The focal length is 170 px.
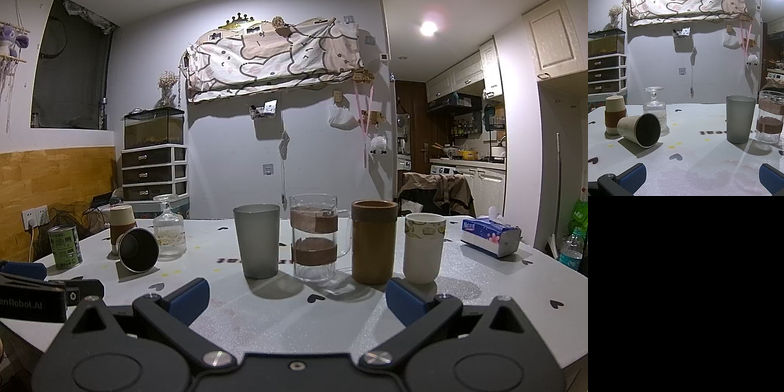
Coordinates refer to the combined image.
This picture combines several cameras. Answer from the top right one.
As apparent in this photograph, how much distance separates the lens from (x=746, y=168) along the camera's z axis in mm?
295

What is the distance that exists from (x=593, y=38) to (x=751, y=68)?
4.257 ft

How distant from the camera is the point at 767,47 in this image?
3.261 metres

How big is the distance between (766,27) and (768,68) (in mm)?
937

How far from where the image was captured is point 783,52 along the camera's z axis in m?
3.205

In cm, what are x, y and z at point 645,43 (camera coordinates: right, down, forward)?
(-32.5, -44.3, 131.7)

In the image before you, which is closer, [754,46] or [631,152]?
[631,152]

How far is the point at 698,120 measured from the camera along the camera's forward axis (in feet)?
1.885

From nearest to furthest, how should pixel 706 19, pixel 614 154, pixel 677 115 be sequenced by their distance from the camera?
pixel 614 154 → pixel 677 115 → pixel 706 19

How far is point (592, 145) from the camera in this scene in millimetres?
393

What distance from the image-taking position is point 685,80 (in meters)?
1.380

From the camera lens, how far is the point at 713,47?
132.5 centimetres

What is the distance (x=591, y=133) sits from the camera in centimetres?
46.9

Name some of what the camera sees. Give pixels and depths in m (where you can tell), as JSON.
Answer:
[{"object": "upturned stemmed glass", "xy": [655, 110]}, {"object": "metal cup", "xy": [640, 127]}, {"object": "inverted paper cup", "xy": [615, 115], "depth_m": 0.457}, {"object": "table", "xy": [703, 164], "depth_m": 0.319}]

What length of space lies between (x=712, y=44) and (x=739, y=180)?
1215mm

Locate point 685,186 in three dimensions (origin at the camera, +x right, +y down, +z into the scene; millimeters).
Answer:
(-4, 143, 251)

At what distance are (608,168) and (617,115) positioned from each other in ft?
0.614

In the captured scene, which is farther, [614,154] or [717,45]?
[717,45]
